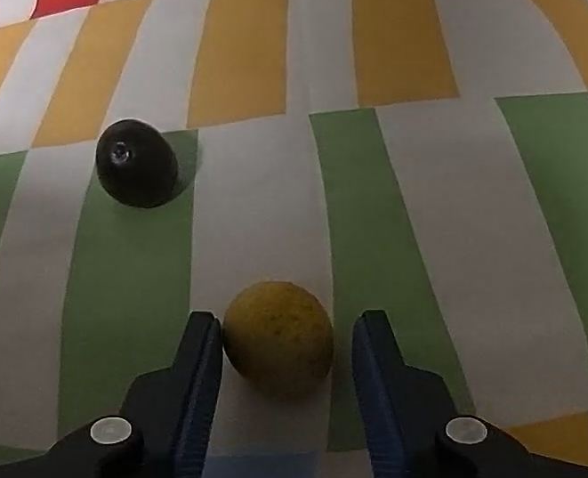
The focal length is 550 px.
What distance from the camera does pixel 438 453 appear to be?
0.08 m

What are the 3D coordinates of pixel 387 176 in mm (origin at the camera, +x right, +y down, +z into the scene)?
(29, -19, 169)

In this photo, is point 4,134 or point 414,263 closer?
point 414,263

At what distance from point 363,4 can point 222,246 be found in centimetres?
13.4

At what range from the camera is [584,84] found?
184 mm

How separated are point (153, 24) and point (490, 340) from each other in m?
0.20

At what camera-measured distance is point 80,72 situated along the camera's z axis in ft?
0.73

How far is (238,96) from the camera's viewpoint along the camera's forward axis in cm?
19.9

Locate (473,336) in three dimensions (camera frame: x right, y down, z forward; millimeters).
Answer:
(46, 26, 135)

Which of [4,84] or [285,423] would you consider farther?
[4,84]

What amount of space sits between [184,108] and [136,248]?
0.209 ft

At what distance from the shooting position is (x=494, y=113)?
18.0 cm

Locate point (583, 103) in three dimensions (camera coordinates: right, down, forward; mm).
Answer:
(107, -47, 178)

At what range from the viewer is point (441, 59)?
0.20m

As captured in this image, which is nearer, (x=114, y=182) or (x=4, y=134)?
(x=114, y=182)

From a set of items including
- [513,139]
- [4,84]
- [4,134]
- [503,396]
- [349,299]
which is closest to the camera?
[503,396]

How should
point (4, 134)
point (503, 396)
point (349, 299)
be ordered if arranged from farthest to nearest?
point (4, 134) > point (349, 299) > point (503, 396)

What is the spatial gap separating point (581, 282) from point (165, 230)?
0.406 ft

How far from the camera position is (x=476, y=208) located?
6.23 inches

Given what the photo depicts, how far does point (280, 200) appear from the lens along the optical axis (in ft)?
0.55

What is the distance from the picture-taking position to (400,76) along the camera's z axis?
196mm

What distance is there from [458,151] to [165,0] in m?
0.17

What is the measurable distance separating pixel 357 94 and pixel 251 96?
0.128 ft
